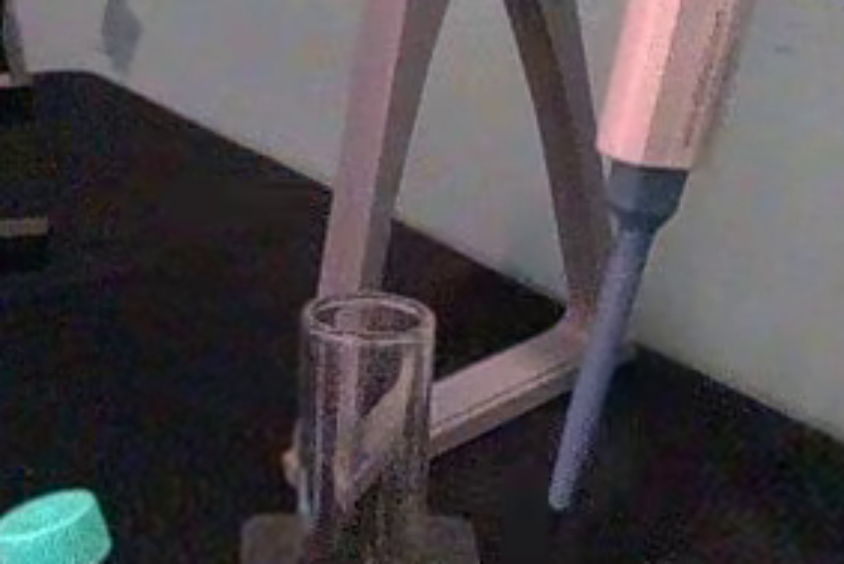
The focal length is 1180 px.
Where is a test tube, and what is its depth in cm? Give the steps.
Position in the image: (365, 341)
Opposite edges: (301, 540), (417, 544)
Span in pixels = sqrt((417 - 301)**2 + (544 - 540)**2) = 116 px
Physical span ~ 1.4 cm
Distance = focal length * physical span / span in pixels = 1180 * 1.4 / 116 = 14.2 cm
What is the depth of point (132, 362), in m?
0.523
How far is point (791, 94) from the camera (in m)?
0.420
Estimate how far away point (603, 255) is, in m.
0.473
